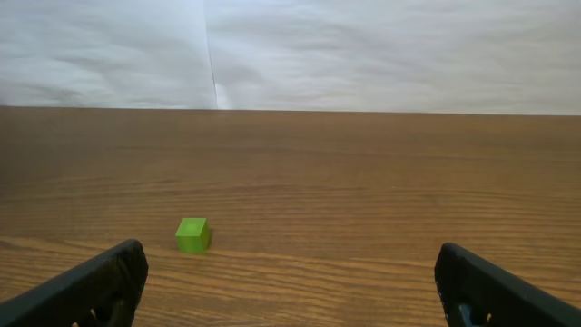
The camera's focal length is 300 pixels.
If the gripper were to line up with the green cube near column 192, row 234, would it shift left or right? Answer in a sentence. To reach the green cube near column 192, row 234, the hand has to go left.
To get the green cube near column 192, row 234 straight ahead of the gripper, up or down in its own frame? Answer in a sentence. To aim directly at the green cube near column 192, row 234, the end effector must shift, in its own frame, down.
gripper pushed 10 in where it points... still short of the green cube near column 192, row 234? Nope
